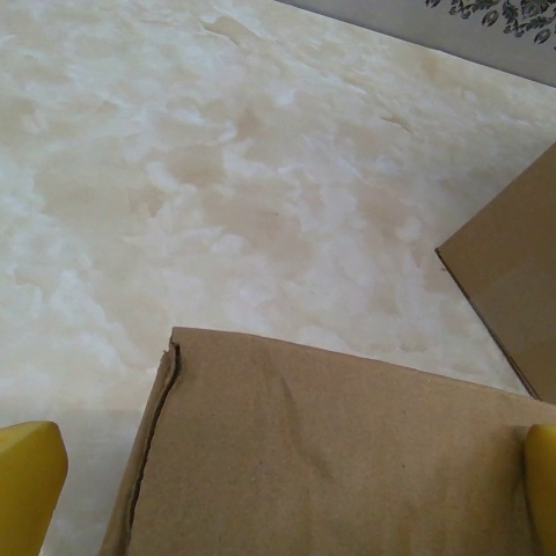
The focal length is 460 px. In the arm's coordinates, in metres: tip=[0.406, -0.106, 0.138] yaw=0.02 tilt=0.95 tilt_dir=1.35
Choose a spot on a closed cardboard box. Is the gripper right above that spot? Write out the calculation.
Closed cardboard box: pixel (329, 465)
Spot straight below the gripper: (290, 448)
Error right in the image ≈ 0.008 m
Error up in the image ≈ -0.003 m
Image right, in the arm's axes = (cos(yaw), sin(yaw)) = (cos(0.02), sin(0.02)) = (1.000, 0.020)
Image up, in the arm's axes = (-sin(yaw), cos(yaw)) = (-0.020, 1.000)
Move = error right × image right + error up × image up = 0.008 × (1.000, 0.020) + (-0.003) × (-0.020, 1.000) = (0.008, -0.003) m
New position = tip + move = (0.406, -0.106) + (0.008, -0.003) = (0.414, -0.109) m
Distance to move = √(0.008² + (-0.003)²) = 0.009 m
Lined up (within 0.02 m)? 0.009 < 0.02, so yes
